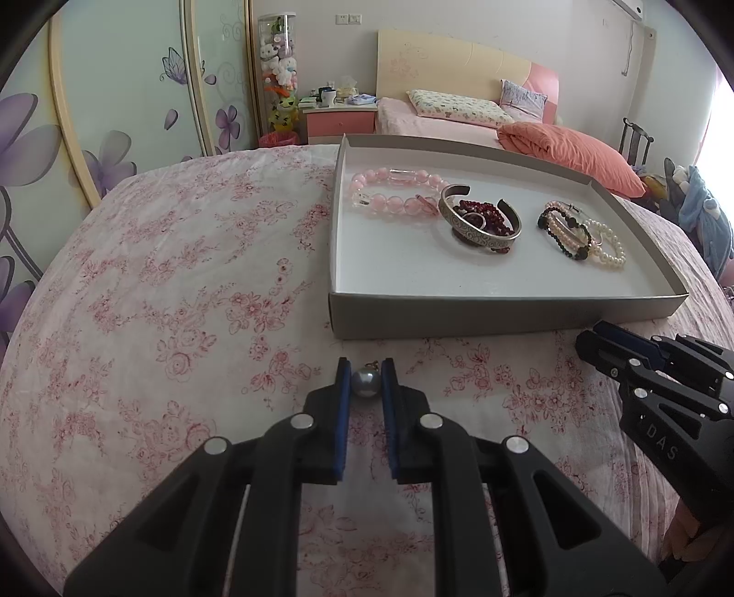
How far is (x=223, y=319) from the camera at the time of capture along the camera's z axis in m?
0.143

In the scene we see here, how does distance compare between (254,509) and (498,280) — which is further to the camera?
(498,280)

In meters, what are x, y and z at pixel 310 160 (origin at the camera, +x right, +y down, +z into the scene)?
(-0.060, -0.151, 0.275)

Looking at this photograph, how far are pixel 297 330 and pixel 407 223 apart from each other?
0.113m

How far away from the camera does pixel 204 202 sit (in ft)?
0.730

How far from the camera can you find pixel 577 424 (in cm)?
10.7

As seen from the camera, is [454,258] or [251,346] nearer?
[251,346]

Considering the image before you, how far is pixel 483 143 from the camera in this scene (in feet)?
3.845

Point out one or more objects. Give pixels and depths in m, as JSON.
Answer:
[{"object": "pink nightstand", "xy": [340, 116], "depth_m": 1.492}, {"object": "bed", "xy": [436, 128], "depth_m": 1.236}, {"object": "grey shallow tray", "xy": [504, 312], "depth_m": 0.122}, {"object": "pink flowered cloth", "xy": [159, 299], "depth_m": 0.150}, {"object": "grey pearl earring", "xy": [367, 381], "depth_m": 0.117}, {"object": "silver cuff", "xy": [482, 234], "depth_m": 0.173}]

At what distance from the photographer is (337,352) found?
0.442 feet

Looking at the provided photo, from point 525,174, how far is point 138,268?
39.0cm

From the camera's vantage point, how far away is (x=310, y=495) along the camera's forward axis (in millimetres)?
92

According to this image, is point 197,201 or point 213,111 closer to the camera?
point 197,201

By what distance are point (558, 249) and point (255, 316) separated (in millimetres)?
234

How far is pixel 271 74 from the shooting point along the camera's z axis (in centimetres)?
132.0

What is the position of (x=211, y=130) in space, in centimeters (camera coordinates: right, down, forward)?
(-78.8, -86.7, 109.2)

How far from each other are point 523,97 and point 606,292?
214.5 centimetres

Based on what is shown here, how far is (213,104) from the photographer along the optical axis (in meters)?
1.031
